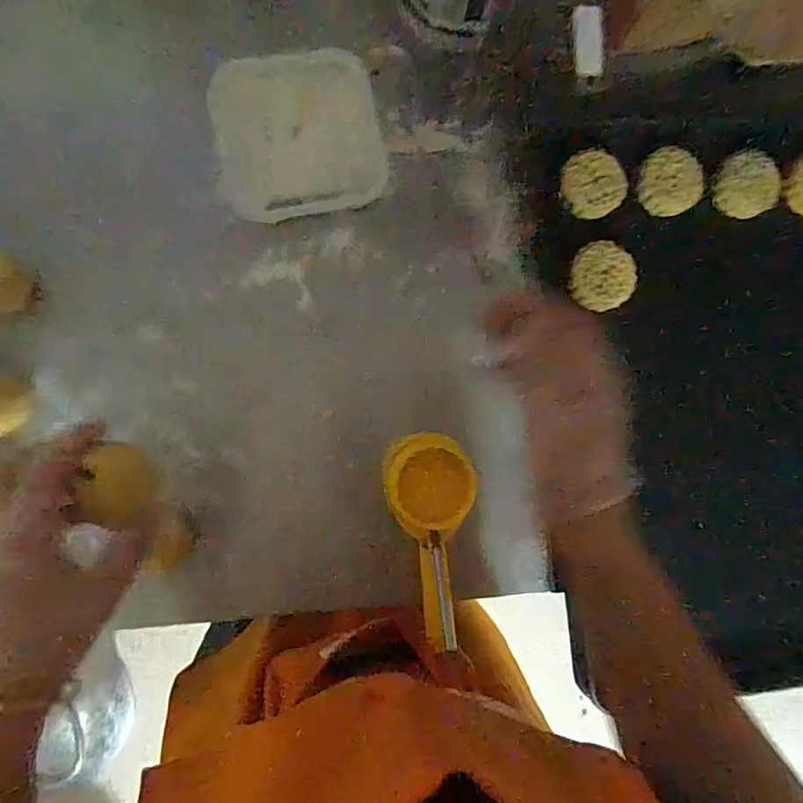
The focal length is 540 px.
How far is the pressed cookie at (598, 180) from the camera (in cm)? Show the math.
Edges: (594, 148), (594, 219)
Real size ≈ 7.3 cm
Size in pixels = 219 − 148 = 71 px
Distance from the camera = focal length × real size ÷ size in pixels = 540 × 7.3 ÷ 71 = 55.5 cm
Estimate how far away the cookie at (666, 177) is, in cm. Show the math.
Edges: (670, 146), (670, 217)
Real size ≈ 7.5 cm
Size in pixels = 217 − 146 = 71 px
Distance from the camera = focal length × real size ÷ size in pixels = 540 × 7.5 ÷ 71 = 57.0 cm
